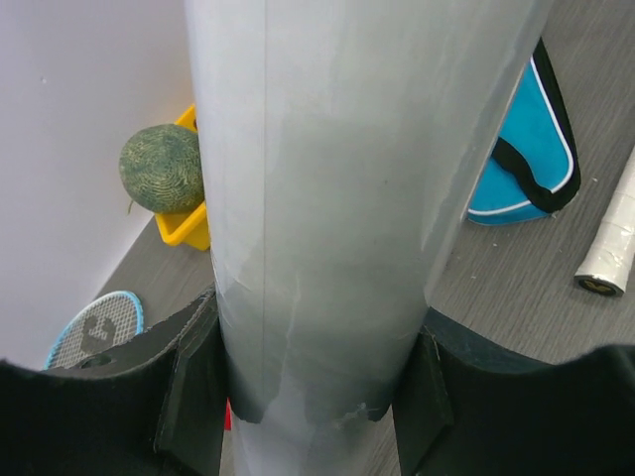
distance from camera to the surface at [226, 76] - 3 inches
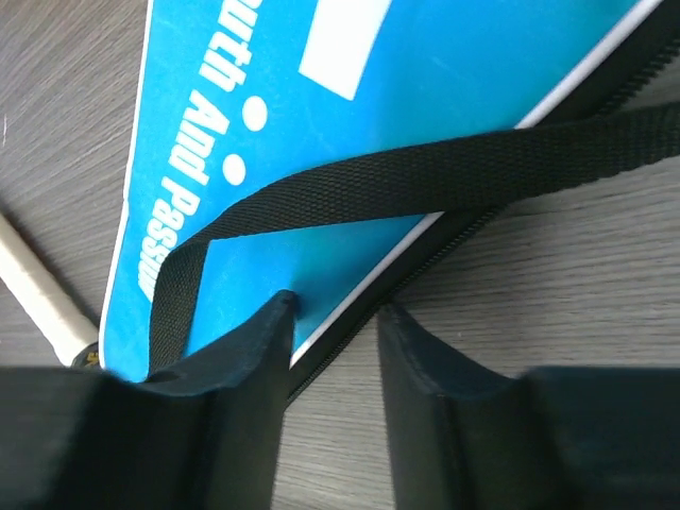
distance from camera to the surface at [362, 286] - 5 inches
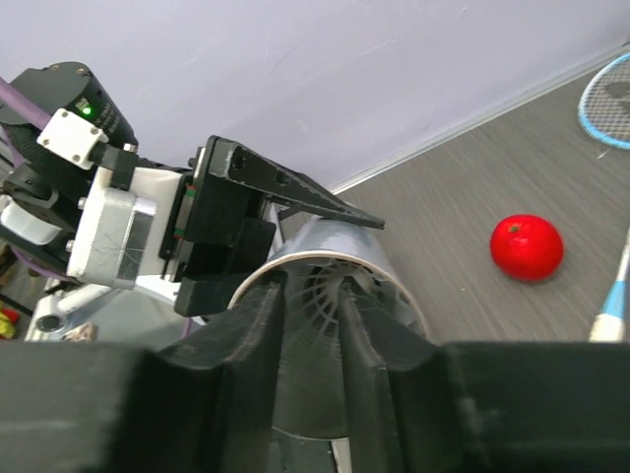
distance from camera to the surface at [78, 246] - 6 inches
